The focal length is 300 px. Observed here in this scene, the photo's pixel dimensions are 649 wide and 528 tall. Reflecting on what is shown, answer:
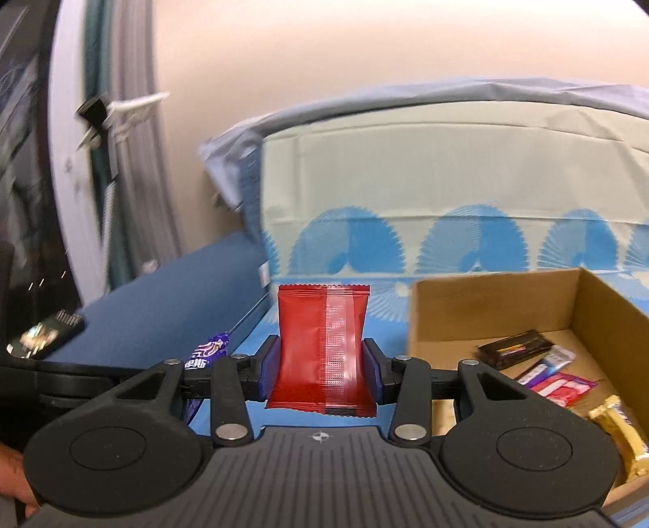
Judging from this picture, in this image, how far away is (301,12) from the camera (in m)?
0.682

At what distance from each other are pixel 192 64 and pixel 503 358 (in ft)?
3.948

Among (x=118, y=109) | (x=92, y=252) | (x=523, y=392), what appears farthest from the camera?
(x=92, y=252)

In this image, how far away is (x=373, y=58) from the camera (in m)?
0.693

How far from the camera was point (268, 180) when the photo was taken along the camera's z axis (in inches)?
28.29

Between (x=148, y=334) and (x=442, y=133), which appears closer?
(x=148, y=334)

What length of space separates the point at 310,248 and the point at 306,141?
0.262 metres

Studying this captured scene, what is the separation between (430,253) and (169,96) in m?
1.046

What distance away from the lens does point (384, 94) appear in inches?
24.80

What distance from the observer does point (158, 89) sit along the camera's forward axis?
0.869m

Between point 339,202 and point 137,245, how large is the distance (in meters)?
0.621

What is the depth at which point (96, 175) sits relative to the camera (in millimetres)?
740

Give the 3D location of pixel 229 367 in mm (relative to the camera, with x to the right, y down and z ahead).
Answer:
(-29, 29, 89)

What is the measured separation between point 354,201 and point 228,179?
1.186 feet

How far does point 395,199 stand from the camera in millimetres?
650

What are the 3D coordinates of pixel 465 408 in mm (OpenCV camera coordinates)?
(39, 37, 70)

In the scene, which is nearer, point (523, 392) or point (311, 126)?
point (523, 392)

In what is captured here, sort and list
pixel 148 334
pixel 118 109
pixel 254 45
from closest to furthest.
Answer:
pixel 148 334 → pixel 118 109 → pixel 254 45

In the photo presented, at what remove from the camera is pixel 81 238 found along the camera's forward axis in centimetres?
86.3

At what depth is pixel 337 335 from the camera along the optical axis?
0.139m

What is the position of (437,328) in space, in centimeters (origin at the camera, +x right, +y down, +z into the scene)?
(17.0, 8.1, 41.7)

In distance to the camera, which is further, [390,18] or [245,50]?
[245,50]

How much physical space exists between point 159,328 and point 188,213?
0.761 m
